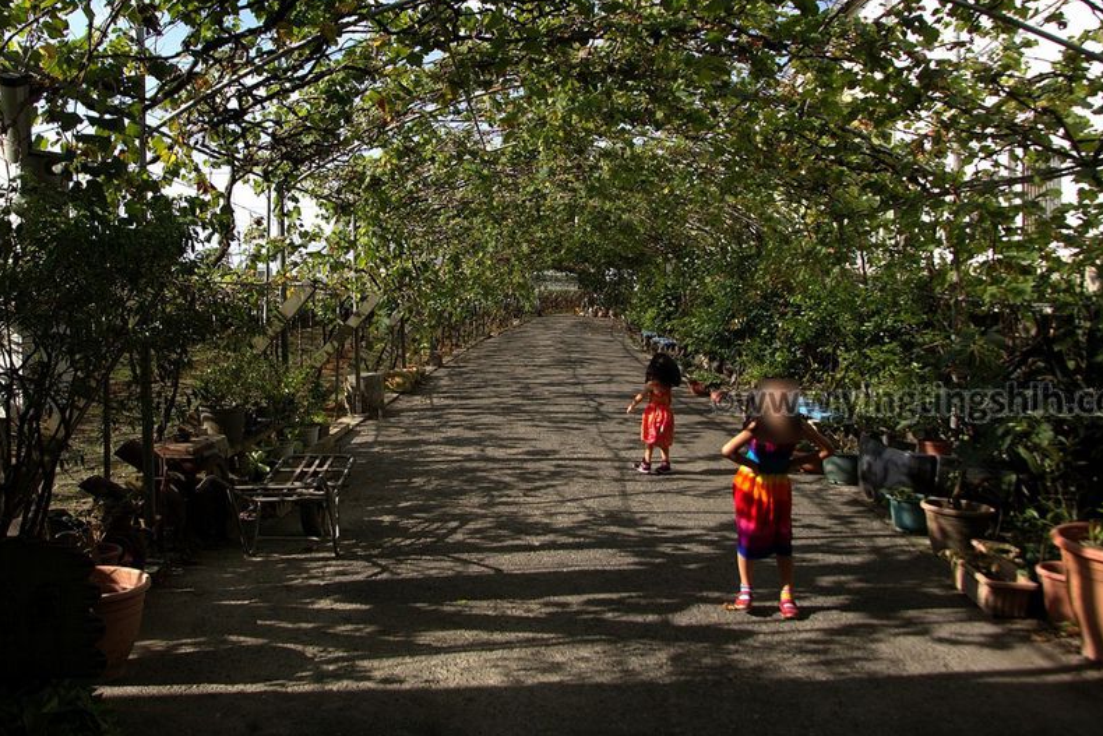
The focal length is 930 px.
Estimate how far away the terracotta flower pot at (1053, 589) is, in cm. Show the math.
Edge pixels: (1048, 560), (1063, 626)
Real span ≈ 36.4 cm
Span in the image = √((1063 - 1048)² + (626 - 560)²) = 68 px
Distance from the camera = focal length × real span / span in the image = 930 × 36.4 / 68 = 497.8 cm
